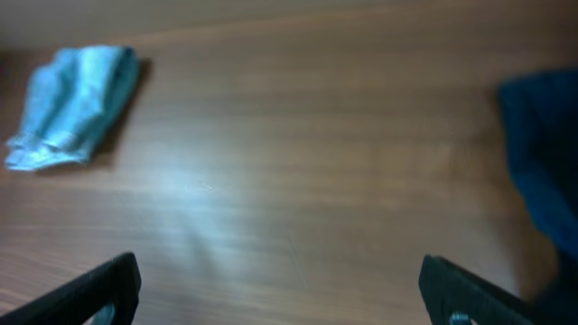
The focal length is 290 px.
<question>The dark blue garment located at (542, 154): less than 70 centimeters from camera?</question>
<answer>Yes</answer>
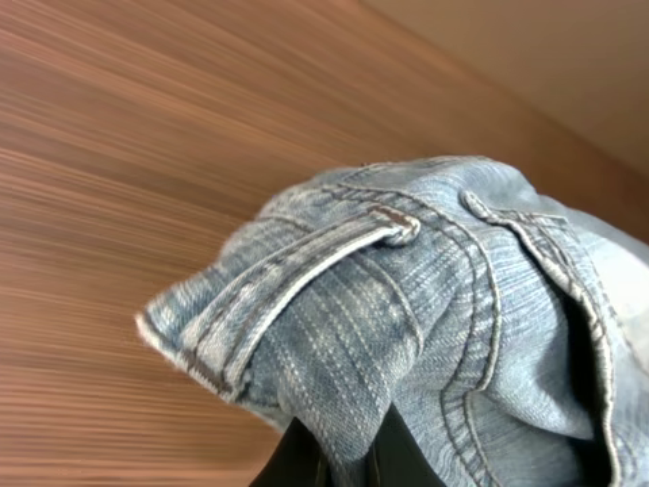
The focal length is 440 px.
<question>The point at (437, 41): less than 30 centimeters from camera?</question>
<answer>No</answer>
